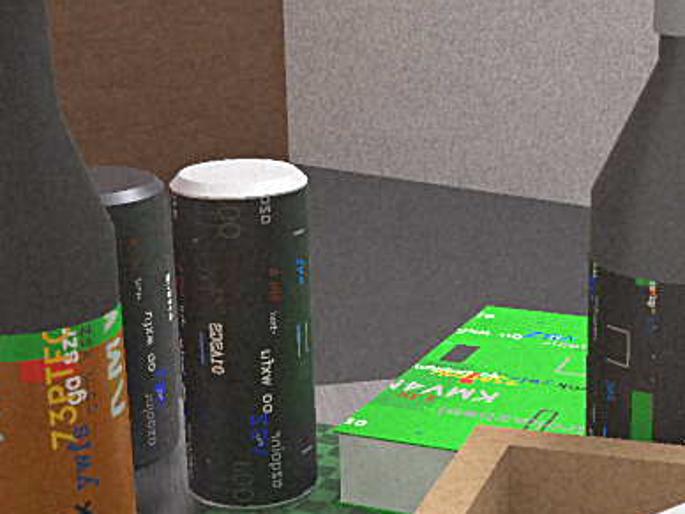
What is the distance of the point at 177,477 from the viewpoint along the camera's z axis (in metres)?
0.63

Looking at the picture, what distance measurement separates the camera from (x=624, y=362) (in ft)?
1.51

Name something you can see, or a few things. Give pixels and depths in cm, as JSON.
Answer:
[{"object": "can", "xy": [246, 332], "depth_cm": 56.3}, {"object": "bottle", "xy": [25, 336], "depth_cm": 44.8}]

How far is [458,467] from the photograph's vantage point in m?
0.44

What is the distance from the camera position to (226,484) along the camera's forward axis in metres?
0.58

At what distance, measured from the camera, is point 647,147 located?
0.45 meters

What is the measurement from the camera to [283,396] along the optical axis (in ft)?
1.89
